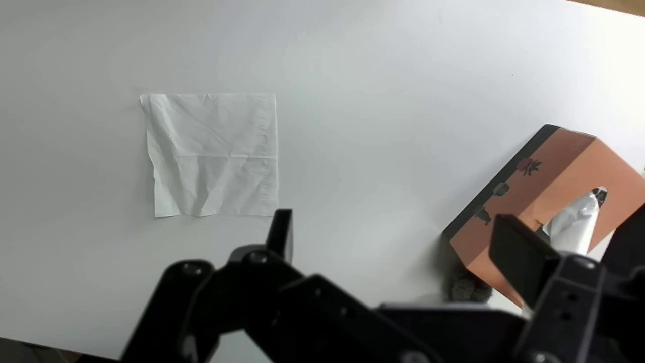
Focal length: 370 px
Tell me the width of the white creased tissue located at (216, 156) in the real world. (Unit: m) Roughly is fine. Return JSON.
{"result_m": 0.22}
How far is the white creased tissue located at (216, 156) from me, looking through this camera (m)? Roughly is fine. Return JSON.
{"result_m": 0.62}
